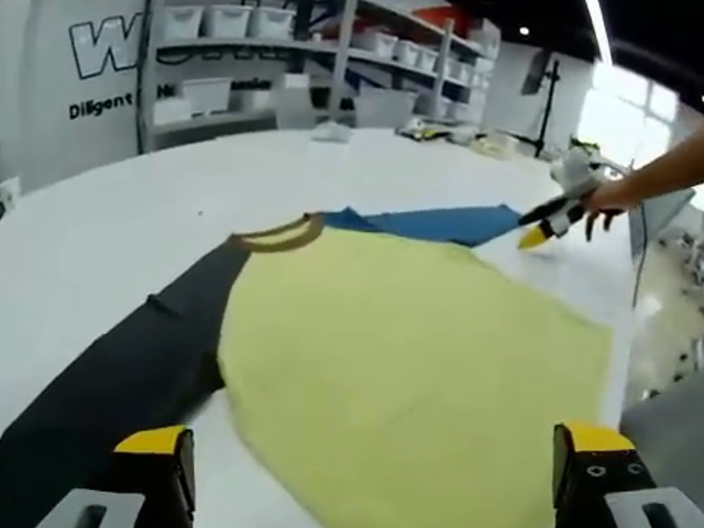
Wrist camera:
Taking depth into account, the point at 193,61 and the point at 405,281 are 2647 millimetres apart.
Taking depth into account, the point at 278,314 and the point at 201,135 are 2537 millimetres apart.
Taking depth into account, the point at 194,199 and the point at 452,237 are 434 millimetres apart.
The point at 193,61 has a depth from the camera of 1956 millimetres.
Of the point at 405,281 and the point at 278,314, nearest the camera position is the point at 278,314.
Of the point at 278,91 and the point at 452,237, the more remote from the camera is the point at 278,91.
